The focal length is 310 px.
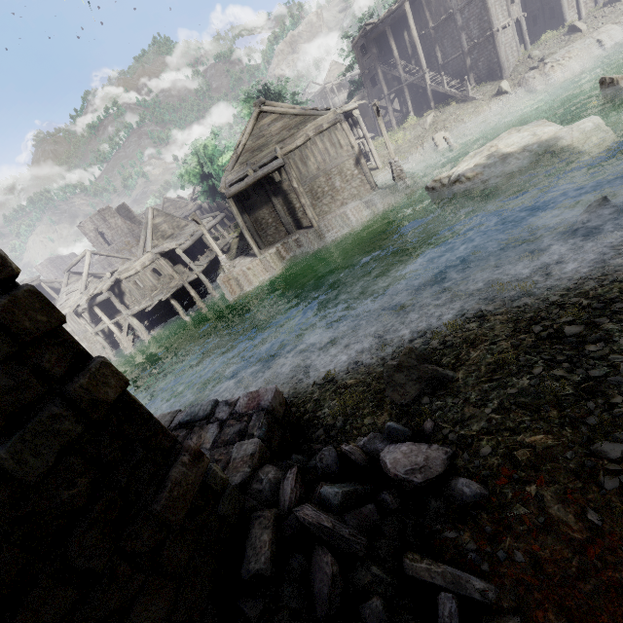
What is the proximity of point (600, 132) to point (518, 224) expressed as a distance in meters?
6.01

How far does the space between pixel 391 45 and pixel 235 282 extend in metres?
26.4

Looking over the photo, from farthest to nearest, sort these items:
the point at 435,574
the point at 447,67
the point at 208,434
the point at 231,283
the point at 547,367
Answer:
the point at 447,67, the point at 231,283, the point at 208,434, the point at 547,367, the point at 435,574

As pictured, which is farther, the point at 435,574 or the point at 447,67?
the point at 447,67

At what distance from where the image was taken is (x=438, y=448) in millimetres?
3979

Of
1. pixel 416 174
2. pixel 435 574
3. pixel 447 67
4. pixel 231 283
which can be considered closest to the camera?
pixel 435 574

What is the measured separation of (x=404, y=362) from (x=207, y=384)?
31.5 ft

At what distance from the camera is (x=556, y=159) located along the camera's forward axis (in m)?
12.5

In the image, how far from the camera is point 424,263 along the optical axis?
1199 centimetres

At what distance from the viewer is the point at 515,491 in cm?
321

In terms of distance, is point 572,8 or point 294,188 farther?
point 572,8

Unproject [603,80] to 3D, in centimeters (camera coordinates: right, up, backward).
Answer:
(1308, 1037, -1398)

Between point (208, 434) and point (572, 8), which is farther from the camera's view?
point (572, 8)

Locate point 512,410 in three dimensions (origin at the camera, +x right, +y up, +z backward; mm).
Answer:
(2710, -1332, -4199)

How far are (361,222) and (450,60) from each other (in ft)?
64.5

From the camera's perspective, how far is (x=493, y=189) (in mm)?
13305

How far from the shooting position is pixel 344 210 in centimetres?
2239

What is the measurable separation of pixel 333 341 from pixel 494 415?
6049mm

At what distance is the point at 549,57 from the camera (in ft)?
75.8

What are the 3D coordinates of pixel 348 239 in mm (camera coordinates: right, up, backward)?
(2351, 4608, -20062)

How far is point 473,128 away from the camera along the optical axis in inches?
919

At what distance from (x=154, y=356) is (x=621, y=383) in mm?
23501

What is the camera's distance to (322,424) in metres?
6.21
